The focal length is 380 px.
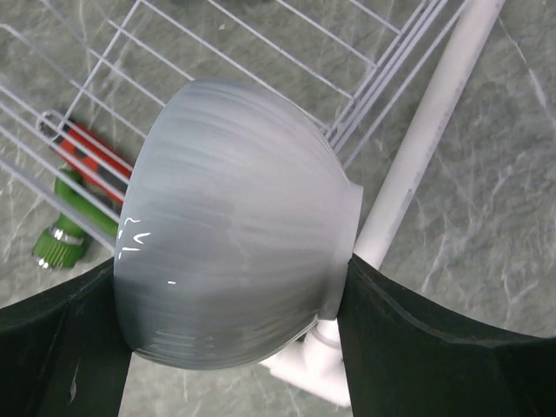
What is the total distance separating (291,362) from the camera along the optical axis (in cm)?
31.3

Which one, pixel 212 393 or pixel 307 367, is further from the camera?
pixel 212 393

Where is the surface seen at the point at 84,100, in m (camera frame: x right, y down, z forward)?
(-0.178, -0.100, 0.334)

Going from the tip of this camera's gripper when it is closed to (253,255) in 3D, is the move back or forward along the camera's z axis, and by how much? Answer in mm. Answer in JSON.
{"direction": "back", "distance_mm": 42}

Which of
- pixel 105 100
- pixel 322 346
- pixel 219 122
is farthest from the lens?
pixel 105 100

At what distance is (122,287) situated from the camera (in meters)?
0.108

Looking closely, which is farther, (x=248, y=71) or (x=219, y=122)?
(x=248, y=71)

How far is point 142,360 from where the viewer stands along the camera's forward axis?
13.78 inches

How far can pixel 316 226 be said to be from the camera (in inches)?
4.56

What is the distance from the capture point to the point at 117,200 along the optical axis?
322mm

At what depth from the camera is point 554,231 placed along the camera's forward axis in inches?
12.70

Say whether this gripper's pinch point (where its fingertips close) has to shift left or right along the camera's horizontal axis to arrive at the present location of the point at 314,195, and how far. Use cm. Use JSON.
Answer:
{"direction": "right", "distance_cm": 2.7}

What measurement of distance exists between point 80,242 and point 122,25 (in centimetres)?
19.7

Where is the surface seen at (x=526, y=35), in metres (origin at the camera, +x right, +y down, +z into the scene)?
(0.199, -0.140, 0.313)

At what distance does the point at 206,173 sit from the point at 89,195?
0.860ft

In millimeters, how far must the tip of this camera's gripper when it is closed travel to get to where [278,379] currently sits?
239

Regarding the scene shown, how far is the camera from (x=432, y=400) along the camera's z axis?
0.218ft

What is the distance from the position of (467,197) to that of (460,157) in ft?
0.112

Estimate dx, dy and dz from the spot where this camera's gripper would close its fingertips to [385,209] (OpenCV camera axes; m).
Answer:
(0.099, -0.017, 0.154)

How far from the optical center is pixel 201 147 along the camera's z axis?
10.7 centimetres

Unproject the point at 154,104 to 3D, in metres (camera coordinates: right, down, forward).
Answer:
(-0.112, -0.093, 0.331)

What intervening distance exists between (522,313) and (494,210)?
0.296 ft

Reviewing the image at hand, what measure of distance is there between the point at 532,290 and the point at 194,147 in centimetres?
33.4

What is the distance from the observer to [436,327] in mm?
74

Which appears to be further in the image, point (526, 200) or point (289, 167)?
point (526, 200)

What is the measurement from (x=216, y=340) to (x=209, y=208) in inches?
1.52

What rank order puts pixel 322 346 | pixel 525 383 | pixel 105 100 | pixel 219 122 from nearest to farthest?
1. pixel 525 383
2. pixel 219 122
3. pixel 322 346
4. pixel 105 100
